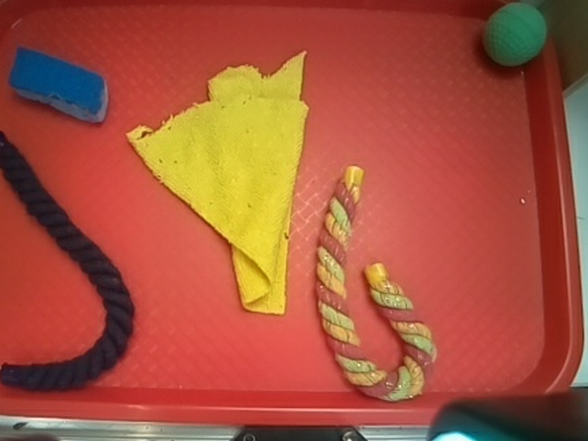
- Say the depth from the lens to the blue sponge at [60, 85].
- The blue sponge at [60, 85] is at a depth of 11.1 inches.
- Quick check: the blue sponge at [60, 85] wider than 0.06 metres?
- No
